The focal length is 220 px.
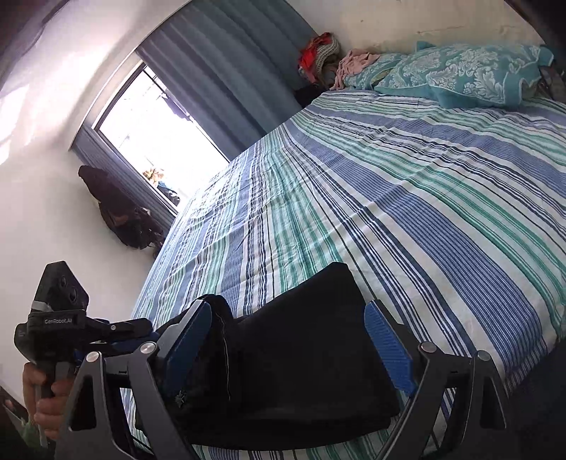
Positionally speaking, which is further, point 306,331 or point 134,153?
point 134,153

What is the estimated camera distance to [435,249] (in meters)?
0.198

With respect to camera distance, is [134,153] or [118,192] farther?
[134,153]

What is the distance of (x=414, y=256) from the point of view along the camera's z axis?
0.700 ft

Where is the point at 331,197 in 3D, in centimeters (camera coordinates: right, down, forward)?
(9.2, -9.3, 42.5)

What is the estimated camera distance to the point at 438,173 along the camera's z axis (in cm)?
26.3

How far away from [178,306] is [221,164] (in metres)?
2.807

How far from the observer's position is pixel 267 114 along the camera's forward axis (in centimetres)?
200.5

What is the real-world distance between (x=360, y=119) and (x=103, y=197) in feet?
8.871

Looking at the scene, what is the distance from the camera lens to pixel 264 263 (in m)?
0.403

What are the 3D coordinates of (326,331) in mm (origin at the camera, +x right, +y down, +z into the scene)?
(36, 78, 180)

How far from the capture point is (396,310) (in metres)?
0.186

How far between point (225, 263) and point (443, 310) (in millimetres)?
445

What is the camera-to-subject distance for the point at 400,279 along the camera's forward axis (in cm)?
20.6

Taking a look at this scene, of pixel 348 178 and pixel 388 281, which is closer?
pixel 388 281

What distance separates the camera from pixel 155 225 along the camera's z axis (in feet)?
7.718

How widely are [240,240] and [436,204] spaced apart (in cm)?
44.2

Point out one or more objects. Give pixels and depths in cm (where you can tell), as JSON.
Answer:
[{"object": "window", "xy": [159, 138]}, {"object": "dark bag", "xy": [120, 212], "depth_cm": 197.9}]
